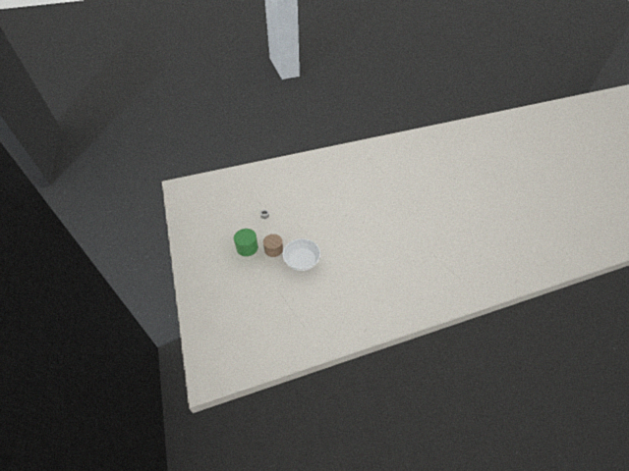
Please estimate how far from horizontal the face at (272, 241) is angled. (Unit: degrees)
0

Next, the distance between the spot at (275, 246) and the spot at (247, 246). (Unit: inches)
2.2

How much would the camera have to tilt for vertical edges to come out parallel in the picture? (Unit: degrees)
50

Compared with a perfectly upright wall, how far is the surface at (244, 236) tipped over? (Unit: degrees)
90

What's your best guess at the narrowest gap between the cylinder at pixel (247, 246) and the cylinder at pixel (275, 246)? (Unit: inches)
0.5

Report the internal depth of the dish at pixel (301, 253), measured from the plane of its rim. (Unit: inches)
0.7

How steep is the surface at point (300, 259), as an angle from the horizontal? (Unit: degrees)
0

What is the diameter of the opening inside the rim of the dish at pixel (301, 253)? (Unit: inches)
2.9

